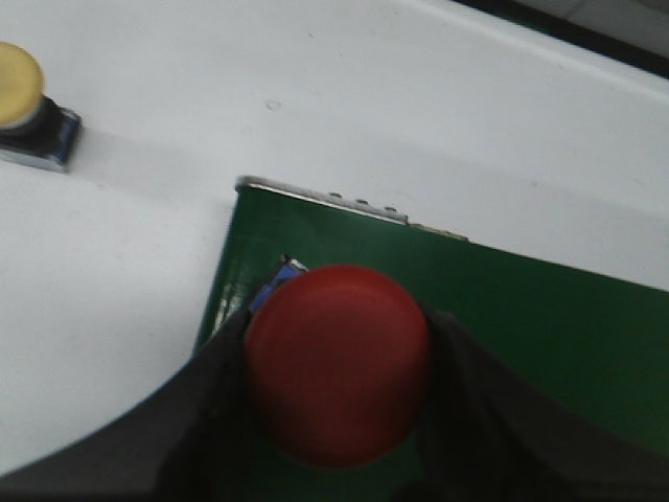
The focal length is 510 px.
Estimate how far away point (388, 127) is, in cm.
32.7
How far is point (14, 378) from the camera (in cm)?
25.1
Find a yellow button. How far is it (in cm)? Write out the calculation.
Location: (22, 78)
Edge pixels: (21, 49), (21, 121)
Span in pixels = 121 - 49 = 72 px
True span ≈ 3.0 cm
Distance = focal length * true span / span in pixels = 510 * 3.0 / 72 = 21.2 cm
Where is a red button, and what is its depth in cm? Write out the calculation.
Location: (338, 342)
Edge pixels: (337, 266), (337, 466)
Span in pixels = 466 - 266 = 200 px
True span ≈ 4.0 cm
Distance = focal length * true span / span in pixels = 510 * 4.0 / 200 = 10.2 cm
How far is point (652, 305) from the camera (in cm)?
26.4
